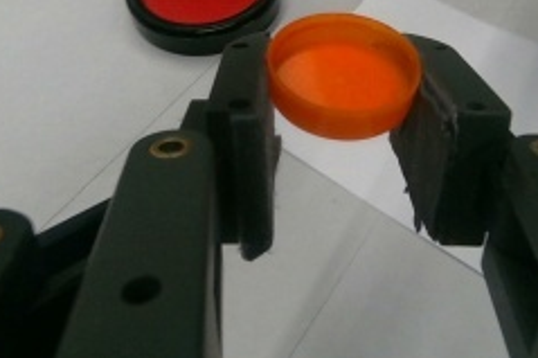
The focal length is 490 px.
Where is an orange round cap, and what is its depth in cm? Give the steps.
Position in the image: (343, 61)
Edges: (269, 76), (419, 76)
Span in pixels = 419 − 269 = 150 px
True span ≈ 2.5 cm
Depth = focal length × true span ÷ span in pixels = 490 × 2.5 ÷ 150 = 8.2 cm
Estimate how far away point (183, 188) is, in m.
0.064
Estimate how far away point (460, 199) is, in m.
0.074
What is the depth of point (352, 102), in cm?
7.5
